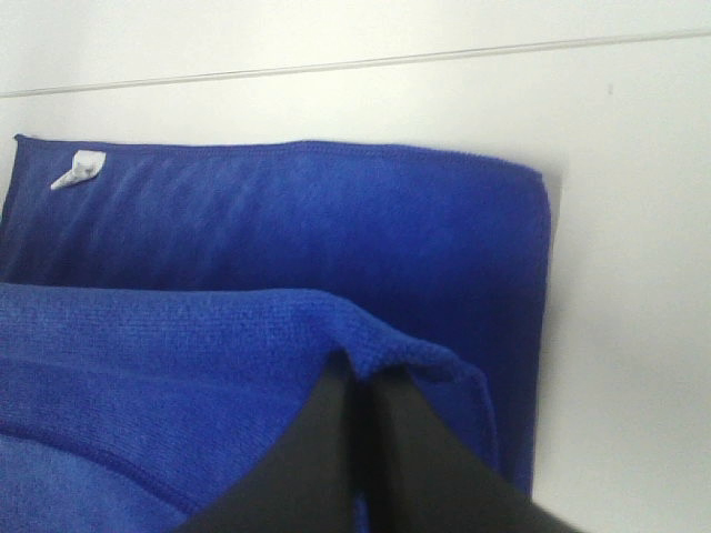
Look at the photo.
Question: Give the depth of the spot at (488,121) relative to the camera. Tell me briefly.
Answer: It's about 21.2 centimeters away.

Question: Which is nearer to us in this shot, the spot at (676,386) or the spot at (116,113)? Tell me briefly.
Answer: Closer: the spot at (676,386)

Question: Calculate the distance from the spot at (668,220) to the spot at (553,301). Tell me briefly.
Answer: That's roughly 4.3 centimeters.

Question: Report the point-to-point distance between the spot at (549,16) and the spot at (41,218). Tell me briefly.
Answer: Roughly 28.5 centimeters.

